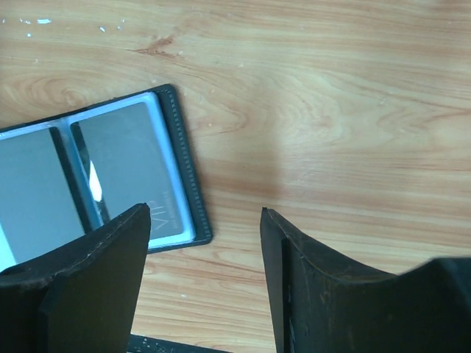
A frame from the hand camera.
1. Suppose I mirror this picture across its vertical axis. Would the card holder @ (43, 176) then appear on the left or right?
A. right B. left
A.
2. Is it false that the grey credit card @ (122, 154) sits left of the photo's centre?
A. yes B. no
B.
